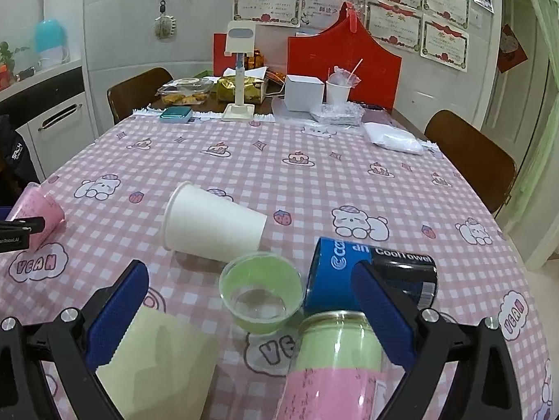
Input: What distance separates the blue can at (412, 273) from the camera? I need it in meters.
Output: about 0.161 meters
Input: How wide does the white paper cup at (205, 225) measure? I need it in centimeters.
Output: about 5.9 centimeters
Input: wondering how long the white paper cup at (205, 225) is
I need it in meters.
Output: about 0.088 meters
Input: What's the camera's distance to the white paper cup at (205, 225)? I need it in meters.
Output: about 0.217 meters
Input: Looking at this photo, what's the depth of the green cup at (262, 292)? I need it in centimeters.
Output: about 21.9 centimeters
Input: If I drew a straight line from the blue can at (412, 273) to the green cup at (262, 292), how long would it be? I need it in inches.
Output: about 5.2 inches
